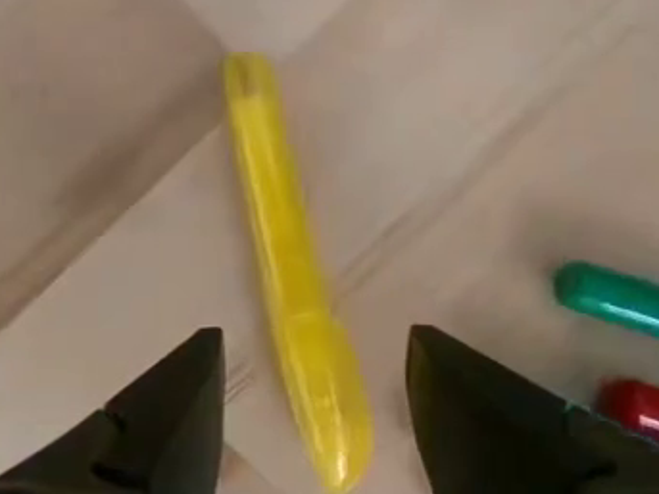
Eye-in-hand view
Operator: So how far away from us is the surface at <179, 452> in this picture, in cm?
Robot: About 7.0cm
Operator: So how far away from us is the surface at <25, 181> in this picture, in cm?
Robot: About 11.5cm
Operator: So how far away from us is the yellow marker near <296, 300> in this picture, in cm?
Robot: About 12.3cm
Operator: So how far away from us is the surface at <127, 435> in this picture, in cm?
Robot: About 6.6cm
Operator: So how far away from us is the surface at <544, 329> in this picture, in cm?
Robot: About 13.4cm
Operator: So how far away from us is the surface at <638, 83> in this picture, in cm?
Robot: About 13.1cm
